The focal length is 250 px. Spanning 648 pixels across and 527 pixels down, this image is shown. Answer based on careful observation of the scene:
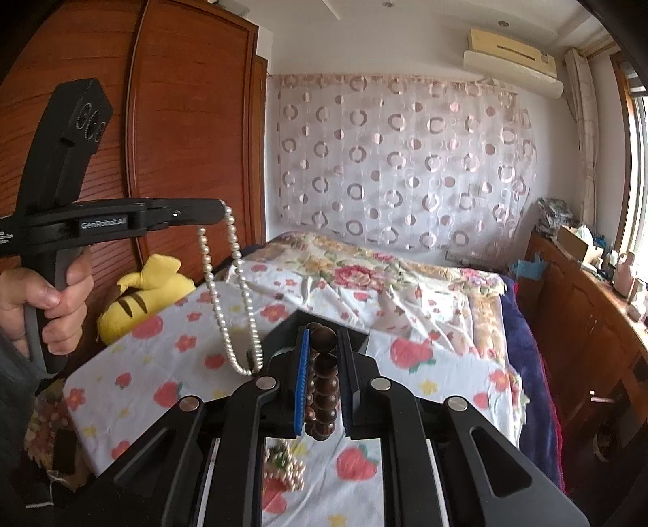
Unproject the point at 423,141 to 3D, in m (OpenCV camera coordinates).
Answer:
(0.783, -1.027, 1.641)

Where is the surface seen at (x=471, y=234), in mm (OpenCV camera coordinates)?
(1218, -323, 1772)

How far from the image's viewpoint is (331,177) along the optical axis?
2056 mm

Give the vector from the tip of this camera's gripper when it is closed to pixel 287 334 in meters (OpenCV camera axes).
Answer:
(-0.058, 0.061, 0.263)

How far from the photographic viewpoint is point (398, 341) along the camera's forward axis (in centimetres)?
42.0

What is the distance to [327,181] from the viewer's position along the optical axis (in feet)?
6.837

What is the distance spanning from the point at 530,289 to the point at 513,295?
1.698 ft

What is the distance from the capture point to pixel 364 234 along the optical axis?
7.100ft

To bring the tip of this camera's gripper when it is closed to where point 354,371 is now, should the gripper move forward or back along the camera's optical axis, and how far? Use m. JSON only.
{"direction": "back", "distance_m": 0.045}

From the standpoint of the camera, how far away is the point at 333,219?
2.213 metres

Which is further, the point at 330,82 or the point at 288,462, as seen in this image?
the point at 330,82

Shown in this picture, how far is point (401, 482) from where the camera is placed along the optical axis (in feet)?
0.132

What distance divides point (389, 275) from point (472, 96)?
1.611 meters

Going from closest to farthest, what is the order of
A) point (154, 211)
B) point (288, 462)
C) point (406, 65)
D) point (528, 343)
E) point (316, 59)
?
point (154, 211) → point (288, 462) → point (528, 343) → point (406, 65) → point (316, 59)

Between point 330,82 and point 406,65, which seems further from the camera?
point 330,82

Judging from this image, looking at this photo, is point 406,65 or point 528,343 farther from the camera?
point 406,65

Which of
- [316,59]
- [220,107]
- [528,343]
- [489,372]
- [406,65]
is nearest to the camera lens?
[489,372]

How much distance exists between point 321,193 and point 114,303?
1890mm

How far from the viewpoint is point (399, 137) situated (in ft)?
5.580

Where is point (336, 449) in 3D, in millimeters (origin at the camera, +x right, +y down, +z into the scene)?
(16, 209, 244)

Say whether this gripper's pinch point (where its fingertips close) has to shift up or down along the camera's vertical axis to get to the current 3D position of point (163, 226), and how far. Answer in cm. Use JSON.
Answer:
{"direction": "up", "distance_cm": 6.6}

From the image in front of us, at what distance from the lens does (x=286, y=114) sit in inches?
75.78

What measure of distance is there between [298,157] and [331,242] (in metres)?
1.059

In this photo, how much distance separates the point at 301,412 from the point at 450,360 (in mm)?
389

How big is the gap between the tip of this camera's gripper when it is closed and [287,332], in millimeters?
274

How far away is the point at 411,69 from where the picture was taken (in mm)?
1399

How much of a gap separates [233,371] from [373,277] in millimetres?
947
